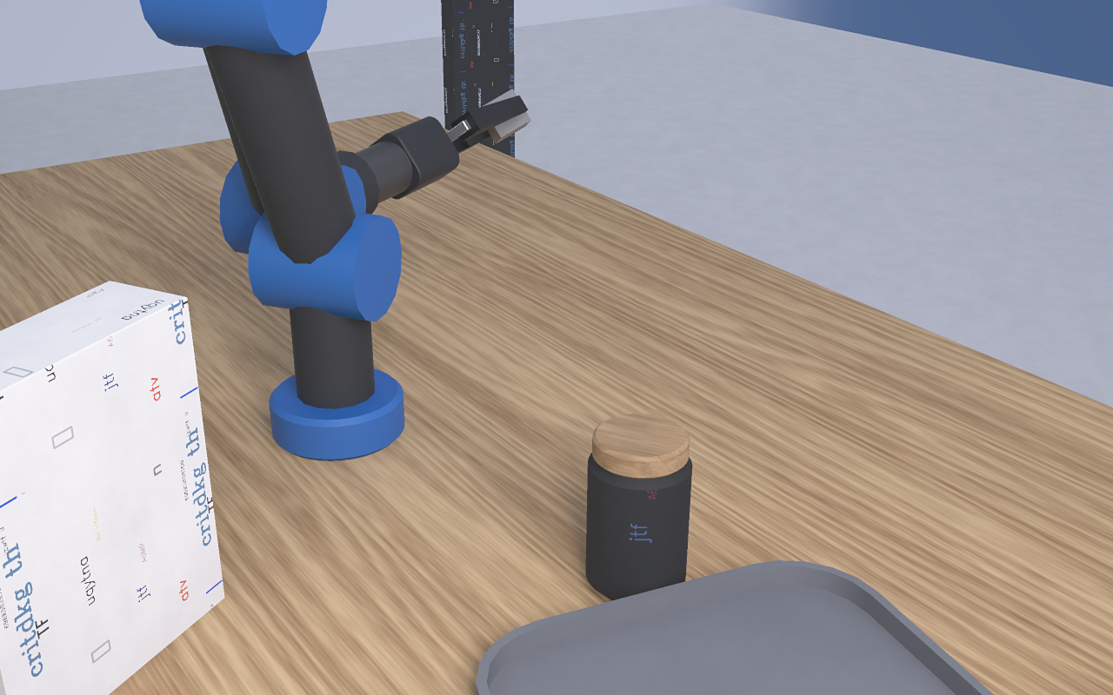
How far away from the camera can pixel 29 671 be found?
64.5cm

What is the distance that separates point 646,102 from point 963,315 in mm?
2093

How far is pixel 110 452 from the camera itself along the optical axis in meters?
0.669

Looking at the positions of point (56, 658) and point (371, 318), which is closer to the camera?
point (56, 658)

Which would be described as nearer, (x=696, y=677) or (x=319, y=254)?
(x=696, y=677)

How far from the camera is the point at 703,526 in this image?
86.6cm

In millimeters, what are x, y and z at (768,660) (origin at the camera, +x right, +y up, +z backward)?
(123, -182, -731)

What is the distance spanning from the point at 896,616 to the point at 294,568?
0.379 metres

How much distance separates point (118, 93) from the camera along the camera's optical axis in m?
4.748

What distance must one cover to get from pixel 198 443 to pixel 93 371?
103 mm

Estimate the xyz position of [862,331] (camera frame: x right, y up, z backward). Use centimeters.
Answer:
(28.4, 1.5, -117.0)

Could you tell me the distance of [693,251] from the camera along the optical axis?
1362 millimetres

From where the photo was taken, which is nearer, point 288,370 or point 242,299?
point 288,370

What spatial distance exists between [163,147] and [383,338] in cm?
320.0

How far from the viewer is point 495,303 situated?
48.23 inches

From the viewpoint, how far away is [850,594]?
0.782m

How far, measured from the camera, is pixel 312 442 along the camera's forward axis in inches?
36.79

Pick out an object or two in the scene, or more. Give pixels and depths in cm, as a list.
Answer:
- jar (637, 505): 74.6 cm
